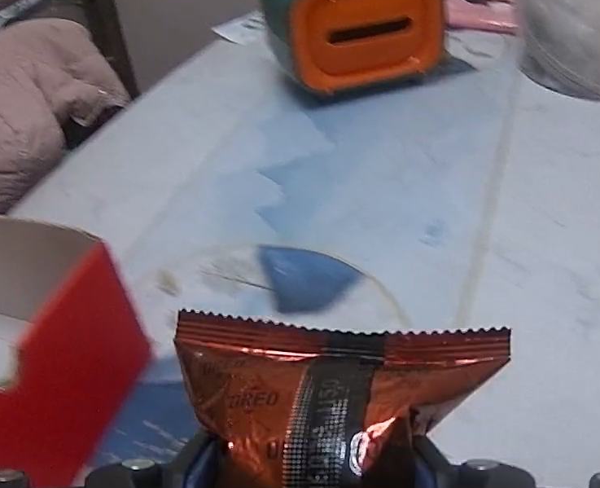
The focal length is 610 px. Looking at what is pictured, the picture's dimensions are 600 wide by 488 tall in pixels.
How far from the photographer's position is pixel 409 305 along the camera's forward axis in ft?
1.430

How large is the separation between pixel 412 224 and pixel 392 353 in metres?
0.386

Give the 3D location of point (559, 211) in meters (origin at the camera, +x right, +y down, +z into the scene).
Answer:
(0.227, -0.032, 0.497)

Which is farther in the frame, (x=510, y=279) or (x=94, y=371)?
(x=510, y=279)

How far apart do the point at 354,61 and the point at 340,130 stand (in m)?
0.092

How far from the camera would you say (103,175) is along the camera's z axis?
641mm

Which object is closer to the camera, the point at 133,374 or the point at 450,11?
the point at 133,374

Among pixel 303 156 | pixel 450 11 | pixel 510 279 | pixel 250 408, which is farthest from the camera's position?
pixel 450 11

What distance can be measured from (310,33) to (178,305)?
339 mm

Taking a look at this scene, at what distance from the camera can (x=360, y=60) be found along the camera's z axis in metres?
0.668

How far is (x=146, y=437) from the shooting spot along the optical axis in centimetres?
37.5

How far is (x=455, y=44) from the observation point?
0.800 metres

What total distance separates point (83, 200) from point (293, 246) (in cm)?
25.0

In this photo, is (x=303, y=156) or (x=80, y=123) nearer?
(x=303, y=156)

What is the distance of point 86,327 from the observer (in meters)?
0.353

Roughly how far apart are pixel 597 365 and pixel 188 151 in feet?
1.536

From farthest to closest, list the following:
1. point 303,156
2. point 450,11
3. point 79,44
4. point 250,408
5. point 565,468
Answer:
1. point 79,44
2. point 450,11
3. point 303,156
4. point 565,468
5. point 250,408

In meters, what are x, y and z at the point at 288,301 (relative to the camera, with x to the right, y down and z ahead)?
(-0.009, 0.043, 0.454)

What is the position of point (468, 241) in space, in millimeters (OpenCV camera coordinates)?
(137, -3, 481)

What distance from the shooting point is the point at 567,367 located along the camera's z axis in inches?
14.62

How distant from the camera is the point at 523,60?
71.1 centimetres

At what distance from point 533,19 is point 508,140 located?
18.7 cm

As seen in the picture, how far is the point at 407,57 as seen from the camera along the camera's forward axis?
0.682 metres
